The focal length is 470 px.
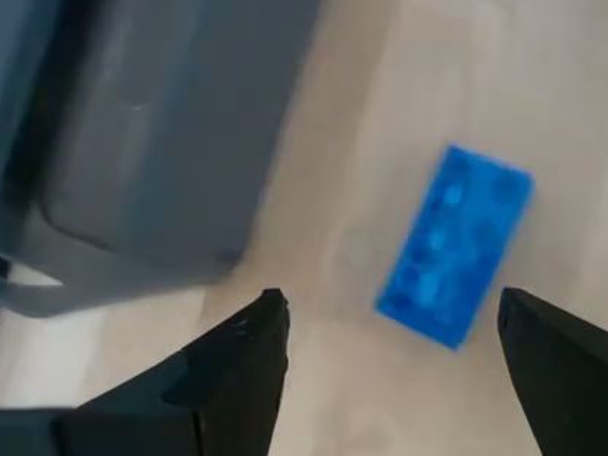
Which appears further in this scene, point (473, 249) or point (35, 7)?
point (35, 7)

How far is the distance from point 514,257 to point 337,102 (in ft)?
0.309

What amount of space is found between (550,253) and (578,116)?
0.050 meters

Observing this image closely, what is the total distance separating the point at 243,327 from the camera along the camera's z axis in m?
0.085

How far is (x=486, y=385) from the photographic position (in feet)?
0.523

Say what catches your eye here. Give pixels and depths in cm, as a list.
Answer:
- blue block [456, 244]: 15.0 cm
- grey bin [147, 116]: 23.0 cm

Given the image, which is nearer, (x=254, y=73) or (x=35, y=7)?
(x=254, y=73)

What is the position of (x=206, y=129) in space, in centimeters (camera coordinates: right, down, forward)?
(-3.0, -3.1, 15.3)

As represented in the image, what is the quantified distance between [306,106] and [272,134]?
0.79 inches

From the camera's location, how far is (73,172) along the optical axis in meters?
0.241

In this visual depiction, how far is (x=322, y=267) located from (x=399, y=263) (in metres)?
0.041

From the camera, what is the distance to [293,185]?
198 mm

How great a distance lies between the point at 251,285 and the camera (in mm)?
200

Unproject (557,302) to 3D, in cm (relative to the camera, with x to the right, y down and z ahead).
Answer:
(8.8, 2.6, 15.4)

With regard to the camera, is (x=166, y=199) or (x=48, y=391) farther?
(x=48, y=391)

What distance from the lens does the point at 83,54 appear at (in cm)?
24.6

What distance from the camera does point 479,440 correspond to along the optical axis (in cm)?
15.8

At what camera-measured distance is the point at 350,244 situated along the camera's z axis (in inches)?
7.31
